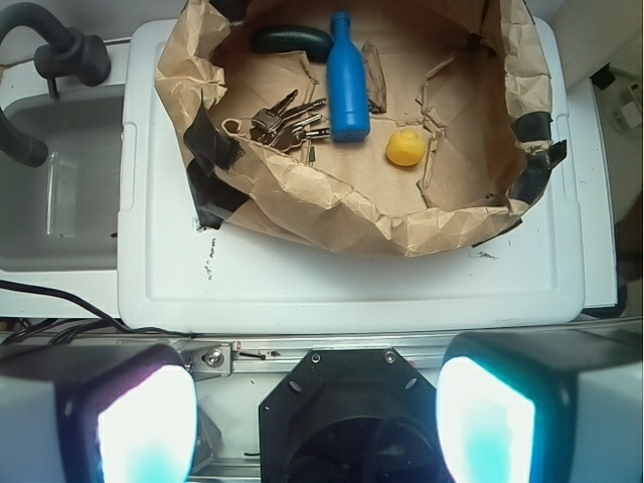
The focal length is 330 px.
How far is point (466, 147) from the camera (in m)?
0.289
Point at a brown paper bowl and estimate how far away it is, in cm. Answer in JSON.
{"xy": [303, 196], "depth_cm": 18.2}
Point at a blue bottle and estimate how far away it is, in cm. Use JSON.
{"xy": [348, 77], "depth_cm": 27.2}
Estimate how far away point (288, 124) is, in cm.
29.3
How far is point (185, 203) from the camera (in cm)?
29.3
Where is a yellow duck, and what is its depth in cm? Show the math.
Location: (405, 146)
Opposite edges: (386, 147), (427, 147)
Apparent size = 427 - 386 = 41 px
Physical size ≈ 3.4 cm
Depth = focal length * physical size / apparent size = 330 * 3.4 / 41 = 27.4 cm
